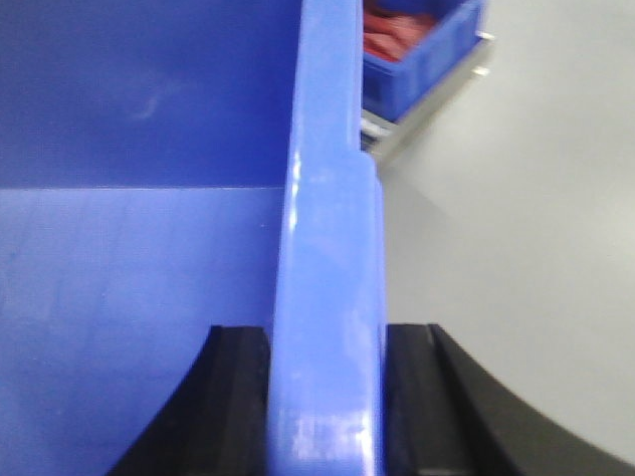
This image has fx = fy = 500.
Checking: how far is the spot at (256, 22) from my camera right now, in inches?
8.7 inches
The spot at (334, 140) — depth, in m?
0.114 meters
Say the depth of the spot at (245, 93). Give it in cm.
23.0 centimeters
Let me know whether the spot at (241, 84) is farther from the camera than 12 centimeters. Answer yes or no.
Yes
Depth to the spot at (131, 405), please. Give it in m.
0.258 meters
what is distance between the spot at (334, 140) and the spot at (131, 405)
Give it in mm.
205 millimeters
